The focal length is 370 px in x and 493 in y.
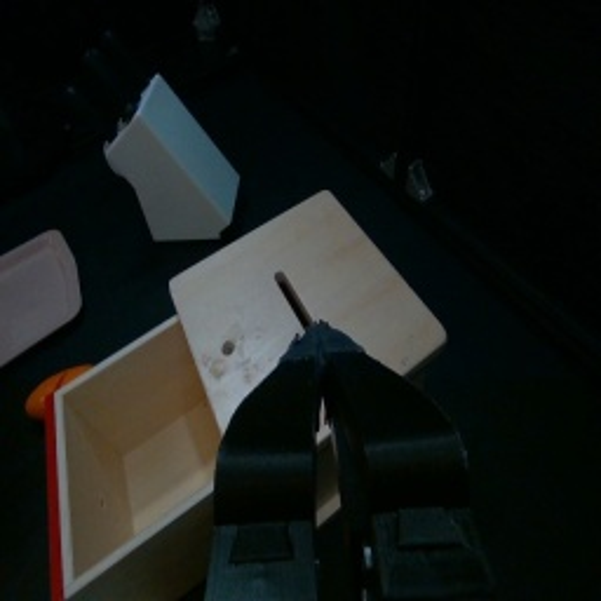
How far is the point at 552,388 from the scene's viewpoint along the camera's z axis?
0.393 metres

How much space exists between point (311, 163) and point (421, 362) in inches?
16.44

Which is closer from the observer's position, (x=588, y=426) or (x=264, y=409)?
(x=264, y=409)

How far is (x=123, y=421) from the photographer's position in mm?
384

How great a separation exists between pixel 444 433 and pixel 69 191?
79.3cm

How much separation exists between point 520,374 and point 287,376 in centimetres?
39.3

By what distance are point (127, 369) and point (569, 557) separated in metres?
0.418

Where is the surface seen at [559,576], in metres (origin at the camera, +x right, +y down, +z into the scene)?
(0.217, 0.173, 0.306)

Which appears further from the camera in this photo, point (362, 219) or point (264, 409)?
point (362, 219)

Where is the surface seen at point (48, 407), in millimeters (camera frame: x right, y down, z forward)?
(-228, 72, 331)

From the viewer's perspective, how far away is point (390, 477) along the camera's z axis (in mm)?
72

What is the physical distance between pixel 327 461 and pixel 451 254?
308mm

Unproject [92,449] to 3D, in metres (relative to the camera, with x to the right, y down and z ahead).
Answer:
(-0.199, 0.106, 0.350)

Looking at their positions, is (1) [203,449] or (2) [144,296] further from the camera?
(2) [144,296]

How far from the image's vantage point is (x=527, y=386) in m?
0.397

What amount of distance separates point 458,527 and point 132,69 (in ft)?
1.666

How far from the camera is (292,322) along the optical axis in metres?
0.344

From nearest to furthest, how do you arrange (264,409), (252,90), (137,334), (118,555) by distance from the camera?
(264,409) → (118,555) → (137,334) → (252,90)

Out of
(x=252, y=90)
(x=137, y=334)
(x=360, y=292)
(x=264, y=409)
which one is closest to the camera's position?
(x=264, y=409)

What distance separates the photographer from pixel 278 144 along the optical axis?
0.710 m

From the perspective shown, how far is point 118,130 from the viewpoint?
17.96 inches

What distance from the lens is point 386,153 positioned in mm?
597

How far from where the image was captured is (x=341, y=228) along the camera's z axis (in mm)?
405
